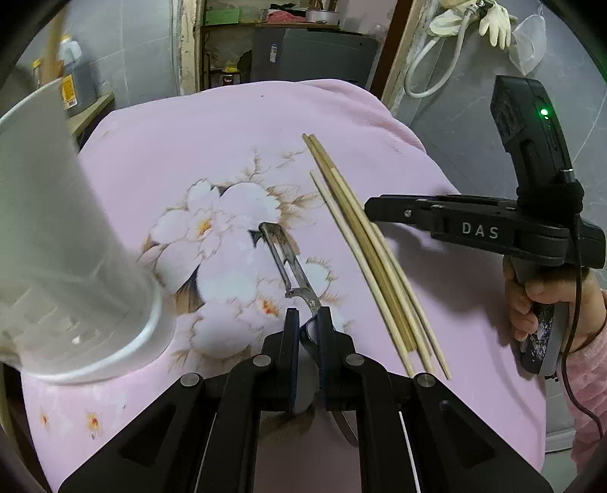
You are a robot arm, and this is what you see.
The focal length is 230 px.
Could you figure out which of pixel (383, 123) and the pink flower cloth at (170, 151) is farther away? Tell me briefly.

It would be pixel (383, 123).

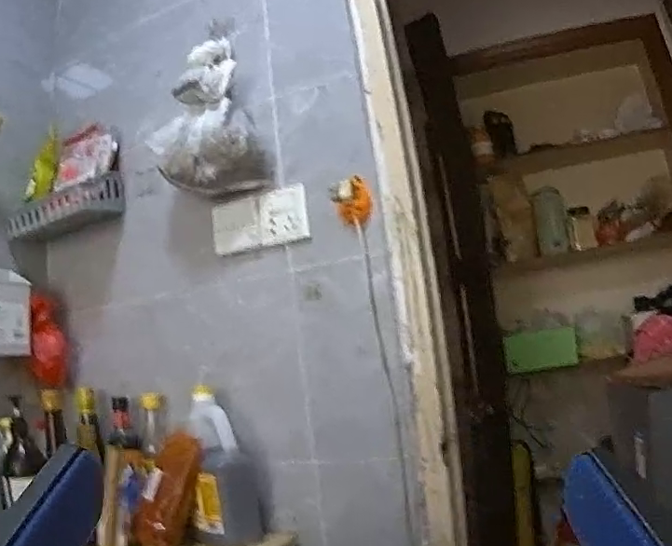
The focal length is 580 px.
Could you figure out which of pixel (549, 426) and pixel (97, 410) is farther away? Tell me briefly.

It would be pixel (549, 426).

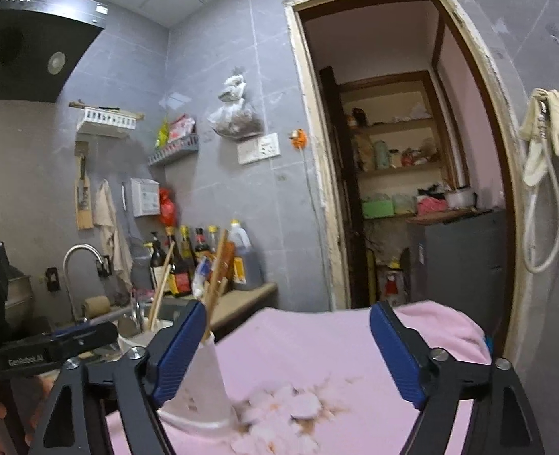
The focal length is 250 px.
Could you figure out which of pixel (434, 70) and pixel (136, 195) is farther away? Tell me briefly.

It would be pixel (434, 70).

